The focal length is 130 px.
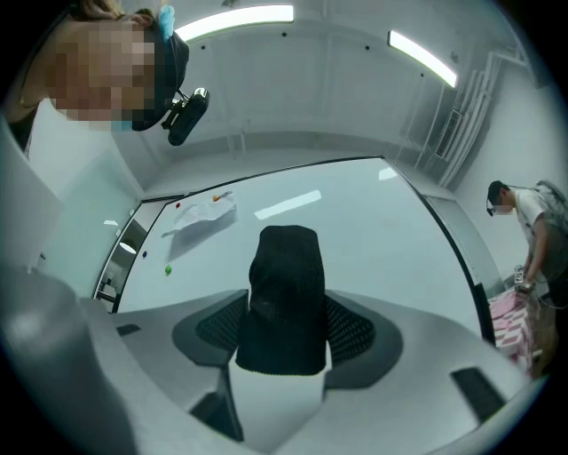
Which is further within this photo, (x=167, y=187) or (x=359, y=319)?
(x=167, y=187)

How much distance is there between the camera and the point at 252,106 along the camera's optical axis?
1.521 meters

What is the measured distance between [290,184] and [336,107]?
7.312 ft

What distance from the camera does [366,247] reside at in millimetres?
269

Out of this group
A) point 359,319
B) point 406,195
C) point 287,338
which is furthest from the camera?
point 406,195

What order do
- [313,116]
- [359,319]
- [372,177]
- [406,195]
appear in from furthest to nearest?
[313,116]
[372,177]
[406,195]
[359,319]

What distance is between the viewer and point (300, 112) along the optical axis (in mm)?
1632

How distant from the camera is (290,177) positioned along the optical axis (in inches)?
19.96

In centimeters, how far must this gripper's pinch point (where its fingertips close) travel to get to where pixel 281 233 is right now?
4.8

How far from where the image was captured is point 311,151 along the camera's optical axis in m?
2.041

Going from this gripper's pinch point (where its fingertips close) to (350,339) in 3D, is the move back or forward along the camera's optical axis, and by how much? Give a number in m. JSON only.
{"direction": "back", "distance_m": 0.041}

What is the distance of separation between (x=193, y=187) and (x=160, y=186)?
34.26 inches

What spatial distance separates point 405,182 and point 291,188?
40.4 cm

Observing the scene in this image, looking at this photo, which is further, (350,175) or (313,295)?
(350,175)

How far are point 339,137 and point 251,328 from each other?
8.950 ft

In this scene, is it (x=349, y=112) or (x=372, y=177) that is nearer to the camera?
(x=372, y=177)

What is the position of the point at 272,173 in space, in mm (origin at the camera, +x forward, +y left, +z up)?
(559, 46, 225)

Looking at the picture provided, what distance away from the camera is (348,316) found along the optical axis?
7.3 cm

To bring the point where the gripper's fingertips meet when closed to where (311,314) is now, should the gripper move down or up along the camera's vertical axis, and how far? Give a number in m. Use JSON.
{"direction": "down", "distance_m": 0.019}

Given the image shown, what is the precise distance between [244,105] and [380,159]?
6.579 ft

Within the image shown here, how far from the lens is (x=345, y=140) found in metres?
2.057

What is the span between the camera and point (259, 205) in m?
0.441

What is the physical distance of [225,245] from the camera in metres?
0.368

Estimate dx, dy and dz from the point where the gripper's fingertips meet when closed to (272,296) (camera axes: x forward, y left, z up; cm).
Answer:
(-0.7, 0.1, -0.3)

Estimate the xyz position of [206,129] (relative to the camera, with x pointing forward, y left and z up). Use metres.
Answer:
(1.679, 1.199, 1.518)

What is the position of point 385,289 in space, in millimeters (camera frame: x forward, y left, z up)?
(206, -198, -122)

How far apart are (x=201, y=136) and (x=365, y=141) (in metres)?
2.889
